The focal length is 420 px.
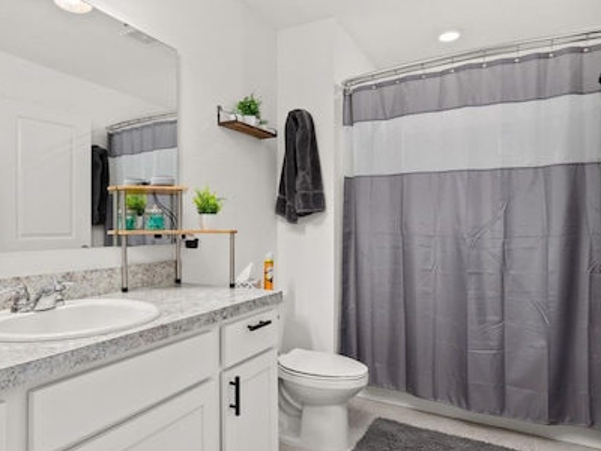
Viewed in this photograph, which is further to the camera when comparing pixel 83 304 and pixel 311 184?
pixel 311 184

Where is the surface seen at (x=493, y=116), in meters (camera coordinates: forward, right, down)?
(2.27, 0.99, -0.57)

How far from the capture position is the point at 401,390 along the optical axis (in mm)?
2508

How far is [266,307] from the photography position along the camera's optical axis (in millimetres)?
1620

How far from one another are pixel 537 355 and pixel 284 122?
1887 millimetres

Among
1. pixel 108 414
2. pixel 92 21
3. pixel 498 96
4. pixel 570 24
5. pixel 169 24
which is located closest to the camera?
pixel 108 414

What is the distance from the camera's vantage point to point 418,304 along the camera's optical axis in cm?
245

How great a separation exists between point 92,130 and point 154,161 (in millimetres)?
288

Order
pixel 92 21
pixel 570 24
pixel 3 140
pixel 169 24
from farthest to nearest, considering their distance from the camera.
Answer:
pixel 570 24 → pixel 169 24 → pixel 92 21 → pixel 3 140

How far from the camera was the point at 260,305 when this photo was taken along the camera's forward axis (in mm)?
1571

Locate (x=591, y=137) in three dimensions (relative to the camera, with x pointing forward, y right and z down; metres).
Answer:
(2.08, 1.36, -0.41)

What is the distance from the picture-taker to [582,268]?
2.11 metres

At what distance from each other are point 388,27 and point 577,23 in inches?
45.5

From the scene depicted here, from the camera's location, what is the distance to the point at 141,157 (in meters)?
1.73

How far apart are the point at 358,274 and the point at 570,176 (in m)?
1.19

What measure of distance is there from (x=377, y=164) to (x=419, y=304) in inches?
33.3

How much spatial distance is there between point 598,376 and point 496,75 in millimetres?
1543

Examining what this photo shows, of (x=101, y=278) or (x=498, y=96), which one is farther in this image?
(x=498, y=96)

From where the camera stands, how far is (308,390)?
2.03m

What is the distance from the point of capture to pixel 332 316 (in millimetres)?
2569

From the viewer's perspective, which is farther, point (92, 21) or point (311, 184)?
point (311, 184)

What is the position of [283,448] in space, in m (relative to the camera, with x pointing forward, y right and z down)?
(2.11, -0.09, 1.10)

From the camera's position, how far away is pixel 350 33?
2.85m
